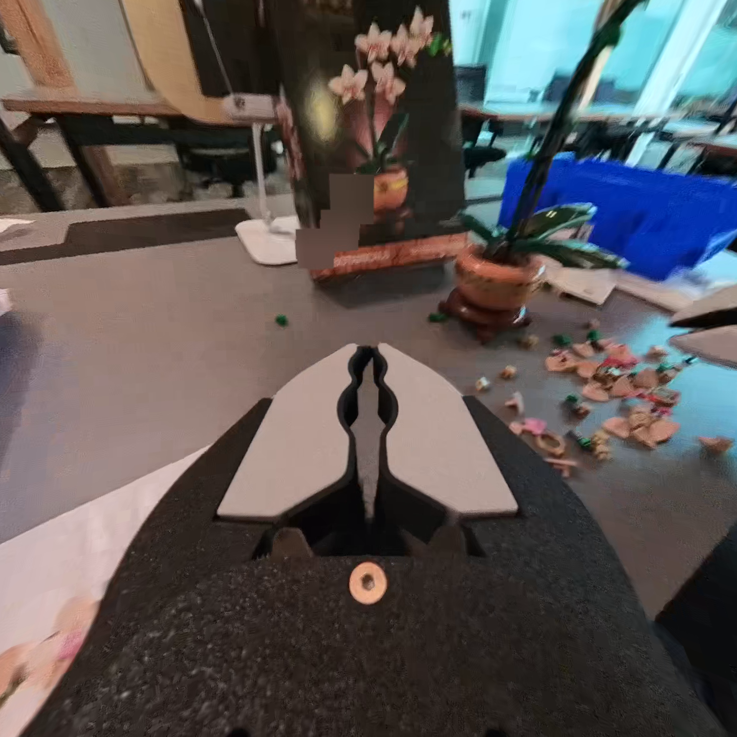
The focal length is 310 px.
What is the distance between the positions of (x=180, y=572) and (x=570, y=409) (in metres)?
0.28

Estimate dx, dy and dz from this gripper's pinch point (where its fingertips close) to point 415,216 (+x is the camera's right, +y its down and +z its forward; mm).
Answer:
(52, -161, 200)

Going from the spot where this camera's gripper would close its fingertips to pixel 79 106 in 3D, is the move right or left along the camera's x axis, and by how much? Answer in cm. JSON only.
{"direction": "left", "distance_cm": 103.1}

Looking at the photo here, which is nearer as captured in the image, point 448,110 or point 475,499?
point 475,499

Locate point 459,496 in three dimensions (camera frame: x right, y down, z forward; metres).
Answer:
(0.020, 0.028, 0.067)

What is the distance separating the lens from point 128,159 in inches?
128.84

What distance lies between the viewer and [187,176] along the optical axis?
2519 millimetres

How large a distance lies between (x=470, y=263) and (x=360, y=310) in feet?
0.40

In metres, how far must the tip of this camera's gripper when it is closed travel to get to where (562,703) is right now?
0.12

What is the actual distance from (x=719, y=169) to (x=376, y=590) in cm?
211.8

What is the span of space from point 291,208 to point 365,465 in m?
0.54

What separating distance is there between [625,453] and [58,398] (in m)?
0.42

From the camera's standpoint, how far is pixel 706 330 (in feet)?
0.57

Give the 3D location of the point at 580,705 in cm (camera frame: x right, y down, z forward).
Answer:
(2.6, 4.2, 3.8)

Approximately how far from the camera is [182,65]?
297mm

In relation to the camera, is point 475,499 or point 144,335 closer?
point 475,499

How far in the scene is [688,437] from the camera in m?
0.23

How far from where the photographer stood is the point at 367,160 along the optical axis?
312 mm

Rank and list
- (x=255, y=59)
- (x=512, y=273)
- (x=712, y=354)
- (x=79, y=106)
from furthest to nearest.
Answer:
(x=79, y=106), (x=255, y=59), (x=512, y=273), (x=712, y=354)

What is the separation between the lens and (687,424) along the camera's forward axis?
0.801 ft

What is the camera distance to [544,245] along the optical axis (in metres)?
0.23

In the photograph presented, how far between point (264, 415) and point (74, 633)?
0.15 m

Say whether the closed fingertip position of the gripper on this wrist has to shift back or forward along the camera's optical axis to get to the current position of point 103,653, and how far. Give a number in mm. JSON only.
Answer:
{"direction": "back", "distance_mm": 98}

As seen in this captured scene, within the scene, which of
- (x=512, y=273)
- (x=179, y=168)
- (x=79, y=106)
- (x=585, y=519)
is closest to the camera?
(x=585, y=519)

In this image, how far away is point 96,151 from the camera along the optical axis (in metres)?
1.92

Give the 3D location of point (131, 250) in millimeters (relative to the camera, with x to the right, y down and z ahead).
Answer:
(-317, -157, 412)
